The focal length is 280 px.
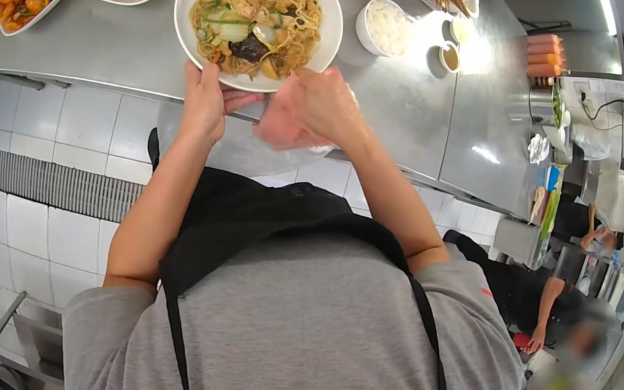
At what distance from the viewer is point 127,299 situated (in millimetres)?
209

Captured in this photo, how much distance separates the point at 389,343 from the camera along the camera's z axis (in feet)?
0.552

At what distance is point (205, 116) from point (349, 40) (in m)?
0.303

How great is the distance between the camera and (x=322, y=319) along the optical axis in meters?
0.185

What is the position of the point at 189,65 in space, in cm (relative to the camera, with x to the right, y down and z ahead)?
(-15.0, -16.2, 29.1)

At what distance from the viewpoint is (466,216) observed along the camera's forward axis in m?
2.146

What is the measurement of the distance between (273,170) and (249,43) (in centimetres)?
55.8

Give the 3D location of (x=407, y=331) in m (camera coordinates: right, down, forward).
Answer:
(0.071, 0.098, 0.174)

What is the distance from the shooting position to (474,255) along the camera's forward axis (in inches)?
71.66

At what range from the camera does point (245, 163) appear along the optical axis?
2.637ft

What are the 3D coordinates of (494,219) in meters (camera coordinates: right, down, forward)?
(1.868, 0.252, 2.348)

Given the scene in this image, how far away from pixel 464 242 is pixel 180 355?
2184mm

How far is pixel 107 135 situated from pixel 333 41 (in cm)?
105.6

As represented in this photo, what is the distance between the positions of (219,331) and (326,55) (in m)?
0.352

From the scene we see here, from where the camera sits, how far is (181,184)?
280mm

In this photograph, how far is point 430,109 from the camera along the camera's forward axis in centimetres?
51.9

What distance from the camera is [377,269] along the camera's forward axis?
23.0 cm
